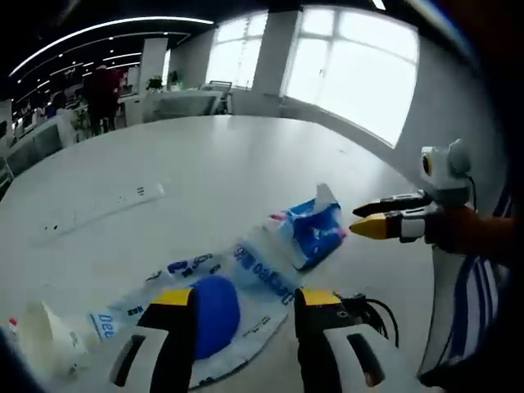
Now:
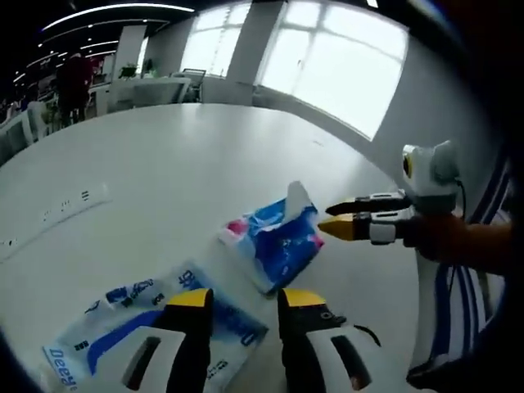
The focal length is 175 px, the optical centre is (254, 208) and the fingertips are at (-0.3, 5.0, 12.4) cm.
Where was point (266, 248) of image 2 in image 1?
[301, 232]
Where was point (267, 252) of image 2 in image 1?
[302, 234]
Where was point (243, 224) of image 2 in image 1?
[282, 216]
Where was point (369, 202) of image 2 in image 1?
[393, 202]
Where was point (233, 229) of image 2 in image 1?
[276, 217]
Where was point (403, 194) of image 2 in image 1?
[422, 193]
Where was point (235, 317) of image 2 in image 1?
[278, 280]
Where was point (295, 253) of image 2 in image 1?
[324, 240]
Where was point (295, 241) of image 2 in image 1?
[323, 232]
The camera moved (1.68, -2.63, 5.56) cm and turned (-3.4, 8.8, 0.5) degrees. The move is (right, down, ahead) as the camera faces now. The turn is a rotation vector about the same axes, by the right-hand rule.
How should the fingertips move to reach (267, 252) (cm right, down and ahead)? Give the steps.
In image 1: (302, 234)
Lens distortion: small
Without the rotation = (302, 234) rotated by (3.4, -8.8, -0.5) degrees = (274, 223)
Parallax in y = 223 - 252 = -29 px
Pixels from centre = 223 - 208 = 15 px
Depth = (focal length × move down - pixels from centre × move ahead) / parallax = (175 × (-2.63) - 15 × 5.56) / (-29) = (-460.25 - 83.4) / (-29) = -543.65 / (-29) = 18.7 cm
Right of the camera ≈ 1.4 cm
Down from the camera ≈ 4.9 cm
Offset = (right, down, depth) - fingertips = (1.4, 4.9, 18.7) - (-0.3, 5.0, 12.4) = (1.7, -0.1, 6.3) cm
Would the fingertips close on that exact spot? no
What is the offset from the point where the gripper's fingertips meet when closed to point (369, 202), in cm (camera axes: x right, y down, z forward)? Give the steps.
In image 1: (393, 202)
Lens distortion: too large to triangulate
Depth ≈ 19.9 cm
Right of the camera ≈ 15.7 cm
Down from the camera ≈ -0.8 cm
Offset = (right, down, depth) - fingertips = (15.7, -0.8, 19.9) - (-0.3, 5.0, 12.4) = (16.0, -5.8, 7.5) cm
Would the fingertips close on that exact spot? no
